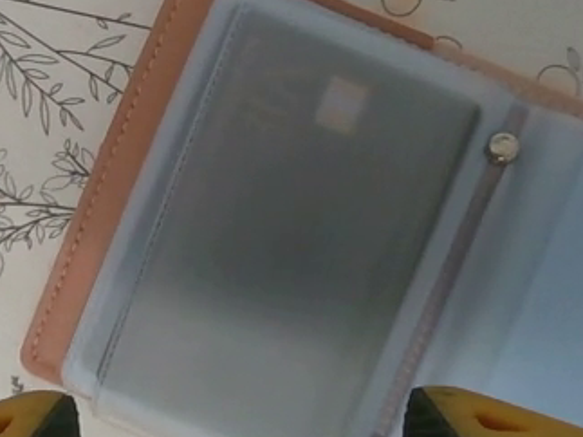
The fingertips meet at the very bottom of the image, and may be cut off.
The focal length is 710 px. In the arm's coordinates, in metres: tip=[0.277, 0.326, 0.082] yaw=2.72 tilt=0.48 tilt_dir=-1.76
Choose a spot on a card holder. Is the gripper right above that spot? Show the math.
Card holder: at (114, 159)
Where the gripper would land: (273, 328)
Error right in the image: about -0.036 m
Error up in the image: about 0.036 m
Image right, in the arm's axes = (cos(yaw), sin(yaw)) = (cos(2.72), sin(2.72)) = (-0.912, 0.409)
Image up, in the arm's axes = (-sin(yaw), cos(yaw)) = (-0.409, -0.912)
Move = error right * image right + error up * image up = -0.036 * (-0.912, 0.409) + 0.036 * (-0.409, -0.912) = (0.018, -0.048) m
Target = tip + move = (0.277, 0.326) + (0.018, -0.048) = (0.295, 0.278) m
Distance to move = sqrt(0.018^2 + (-0.048)^2) = 0.051 m
Lined up (within 0.02 m)? 0.051 >= 0.02, so no
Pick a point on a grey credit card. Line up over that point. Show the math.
Grey credit card: at (293, 221)
Where the gripper would land: (273, 328)
Error right in the image: about 0.004 m
Error up in the image: about 0.023 m
Image right, in the arm's axes = (cos(yaw), sin(yaw)) = (cos(2.72), sin(2.72)) = (-0.912, 0.409)
Image up, in the arm's axes = (-sin(yaw), cos(yaw)) = (-0.409, -0.912)
Move = error right * image right + error up * image up = 0.004 * (-0.912, 0.409) + 0.023 * (-0.409, -0.912) = (-0.013, -0.019) m
Target = tip + move = (0.277, 0.326) + (-0.013, -0.019) = (0.264, 0.307) m
Distance to move = sqrt((-0.013)^2 + (-0.019)^2) = 0.023 m
Lined up to begin with (within 0.02 m)? 0.023 >= 0.02, so no
